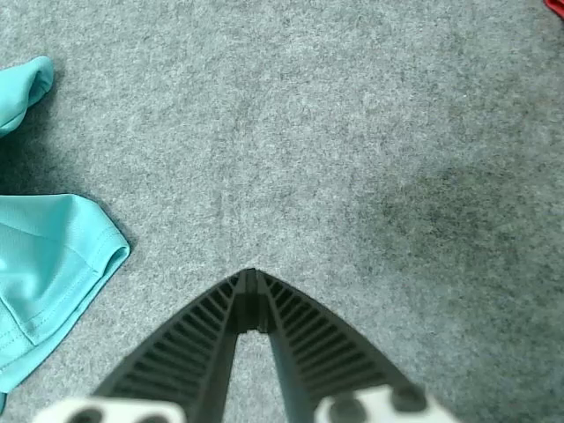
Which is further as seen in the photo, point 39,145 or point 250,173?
point 39,145

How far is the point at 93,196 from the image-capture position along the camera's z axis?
0.899 feet

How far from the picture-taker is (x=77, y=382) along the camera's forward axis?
0.827 ft

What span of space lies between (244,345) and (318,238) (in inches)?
2.98

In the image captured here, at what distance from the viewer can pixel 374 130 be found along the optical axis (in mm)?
237

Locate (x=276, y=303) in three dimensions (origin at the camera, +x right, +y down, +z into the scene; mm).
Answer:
(-1, 26, 114)

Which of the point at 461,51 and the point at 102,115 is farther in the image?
the point at 102,115

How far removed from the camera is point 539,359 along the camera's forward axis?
0.647 ft

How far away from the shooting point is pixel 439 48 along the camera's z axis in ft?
0.774

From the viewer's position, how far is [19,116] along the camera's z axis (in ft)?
0.897

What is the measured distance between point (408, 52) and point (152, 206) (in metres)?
0.187

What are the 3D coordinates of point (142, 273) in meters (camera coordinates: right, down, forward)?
(-0.088, 0.039, 0.255)

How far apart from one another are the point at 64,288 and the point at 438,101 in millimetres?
261

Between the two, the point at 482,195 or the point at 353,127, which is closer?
the point at 482,195

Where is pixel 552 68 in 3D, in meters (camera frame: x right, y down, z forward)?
(0.151, -0.080, 0.219)

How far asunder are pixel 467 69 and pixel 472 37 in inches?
0.79

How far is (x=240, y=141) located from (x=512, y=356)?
0.193 m

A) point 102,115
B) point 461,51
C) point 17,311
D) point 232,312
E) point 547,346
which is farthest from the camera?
point 102,115

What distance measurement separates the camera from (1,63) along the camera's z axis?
1.037 feet

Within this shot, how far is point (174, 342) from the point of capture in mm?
96

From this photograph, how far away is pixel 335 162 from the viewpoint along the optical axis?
23.9cm

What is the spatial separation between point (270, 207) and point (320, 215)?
0.031 m

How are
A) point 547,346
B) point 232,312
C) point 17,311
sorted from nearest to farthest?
point 232,312
point 547,346
point 17,311
